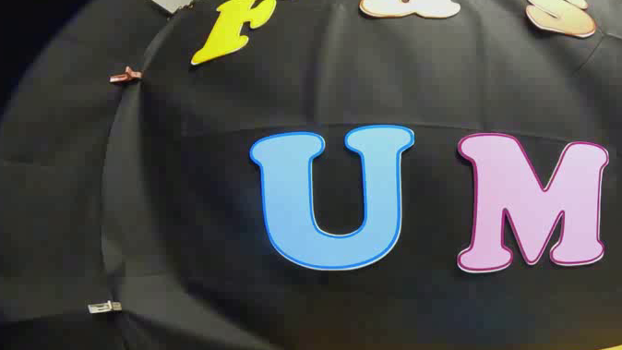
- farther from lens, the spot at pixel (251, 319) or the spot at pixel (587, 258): the spot at pixel (251, 319)
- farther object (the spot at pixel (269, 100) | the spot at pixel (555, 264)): the spot at pixel (269, 100)
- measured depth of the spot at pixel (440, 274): 509 millimeters
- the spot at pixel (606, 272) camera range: 369 millimeters
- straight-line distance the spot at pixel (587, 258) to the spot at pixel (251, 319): 808 millimeters
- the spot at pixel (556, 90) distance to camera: 462 millimeters
